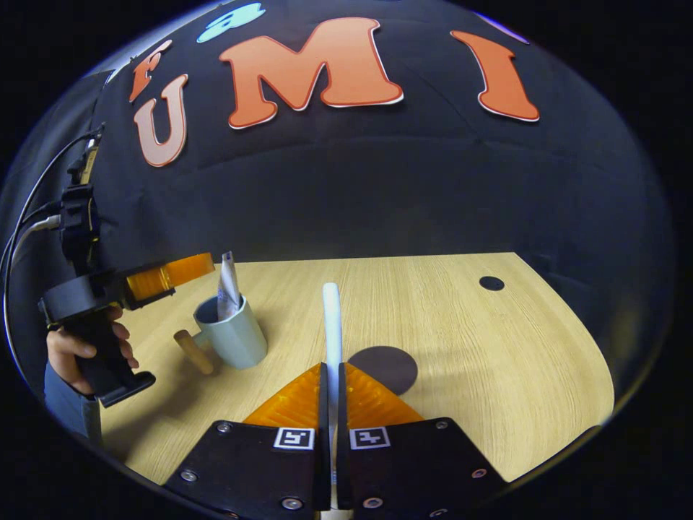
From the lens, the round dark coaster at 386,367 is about 9 inches away.
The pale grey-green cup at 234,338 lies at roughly 8 inches from the camera.
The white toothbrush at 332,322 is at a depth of 5 inches.
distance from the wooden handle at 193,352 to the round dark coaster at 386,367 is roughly 9 inches
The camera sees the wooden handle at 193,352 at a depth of 8 inches.
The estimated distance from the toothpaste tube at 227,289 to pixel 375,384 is 7 inches.
